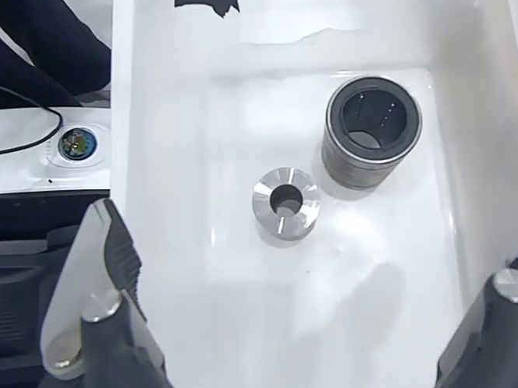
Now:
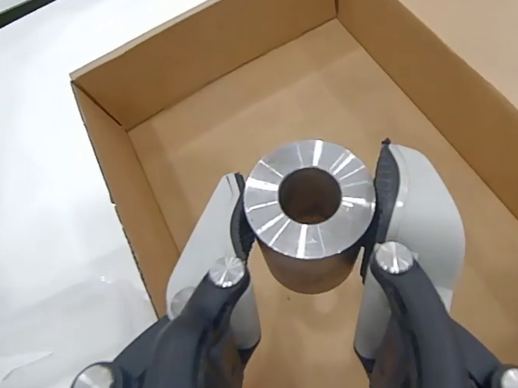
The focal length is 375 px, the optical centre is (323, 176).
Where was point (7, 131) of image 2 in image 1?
out of view
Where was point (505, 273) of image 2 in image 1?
out of view
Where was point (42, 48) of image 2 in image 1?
out of view
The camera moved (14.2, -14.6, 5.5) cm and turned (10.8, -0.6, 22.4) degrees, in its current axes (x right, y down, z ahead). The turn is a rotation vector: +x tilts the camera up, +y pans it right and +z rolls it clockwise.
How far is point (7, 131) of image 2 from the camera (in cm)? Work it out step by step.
Same point in image 1: out of view, so can't triangulate
Depth by eye ≈ 31.9 cm
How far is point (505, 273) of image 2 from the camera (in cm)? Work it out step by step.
Same point in image 1: out of view, so can't triangulate
Depth by eye ≈ 22.3 cm
